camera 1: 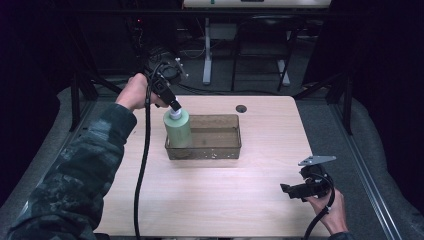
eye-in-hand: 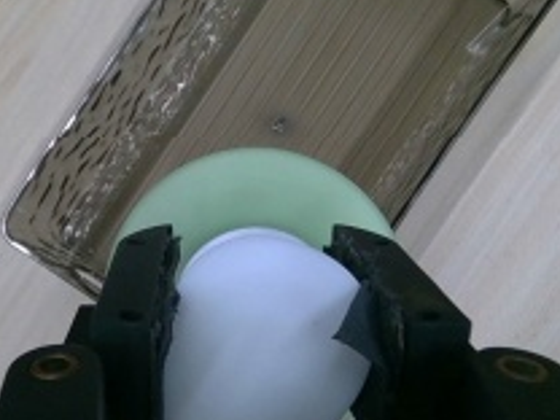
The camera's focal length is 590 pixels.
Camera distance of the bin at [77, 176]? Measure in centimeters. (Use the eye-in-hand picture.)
31.0 centimetres, roughly.
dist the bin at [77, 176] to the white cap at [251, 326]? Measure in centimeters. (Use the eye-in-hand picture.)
Roughly 24.6 centimetres in a straight line.
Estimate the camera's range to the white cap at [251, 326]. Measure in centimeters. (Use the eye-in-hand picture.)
Roughly 9.2 centimetres.
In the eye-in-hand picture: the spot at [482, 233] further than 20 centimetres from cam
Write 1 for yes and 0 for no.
1
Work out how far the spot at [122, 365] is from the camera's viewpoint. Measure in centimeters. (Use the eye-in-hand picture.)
7.4 centimetres from the camera.
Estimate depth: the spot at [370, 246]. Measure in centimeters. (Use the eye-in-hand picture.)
Maybe 11.3 centimetres.
